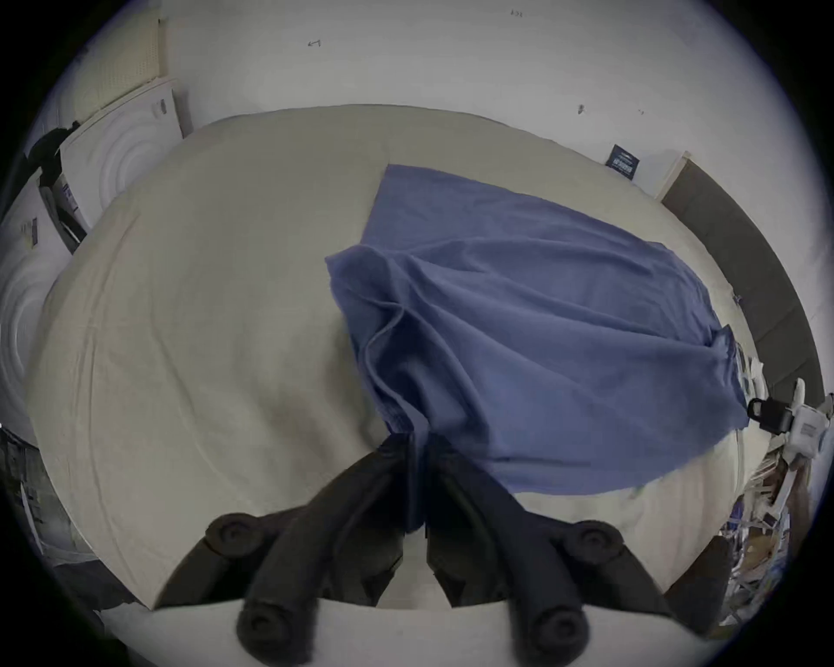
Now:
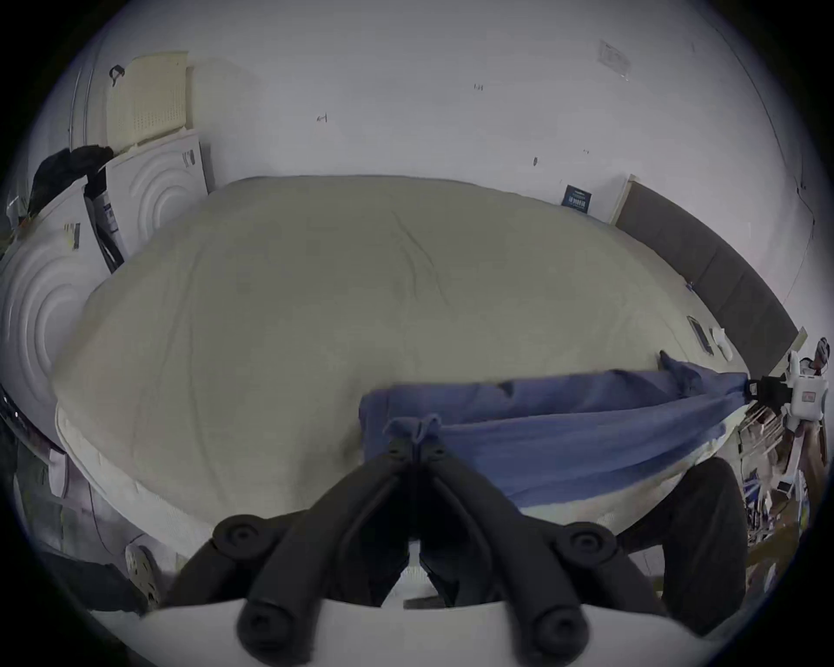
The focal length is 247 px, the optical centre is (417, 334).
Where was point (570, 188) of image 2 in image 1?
[616, 148]
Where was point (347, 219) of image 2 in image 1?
[308, 159]
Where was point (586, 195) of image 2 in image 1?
[634, 160]
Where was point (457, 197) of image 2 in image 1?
[480, 134]
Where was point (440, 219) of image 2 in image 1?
[451, 158]
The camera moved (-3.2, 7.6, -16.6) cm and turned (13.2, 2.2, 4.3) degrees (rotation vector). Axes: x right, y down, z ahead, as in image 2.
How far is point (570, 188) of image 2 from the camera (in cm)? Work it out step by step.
Match in image 1: (616, 148)
Lens distortion: too large to triangulate
Depth by eye ~ 96.8 cm
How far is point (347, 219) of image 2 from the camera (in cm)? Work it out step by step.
Match in image 1: (308, 159)
Lens distortion: too large to triangulate
Depth by eye ~ 48.1 cm
